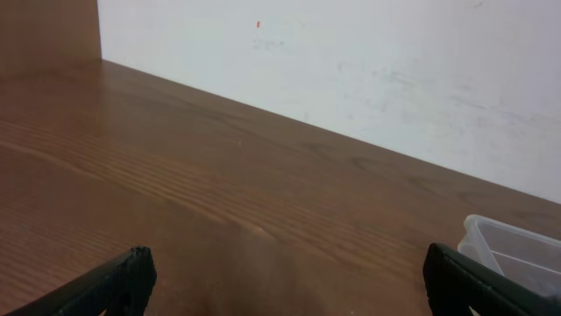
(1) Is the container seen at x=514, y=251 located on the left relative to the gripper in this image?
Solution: nope
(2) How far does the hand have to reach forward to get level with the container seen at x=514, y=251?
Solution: ~144 millimeters
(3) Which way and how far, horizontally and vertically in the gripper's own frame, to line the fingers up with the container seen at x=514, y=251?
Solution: right by 234 millimeters; down by 137 millimeters
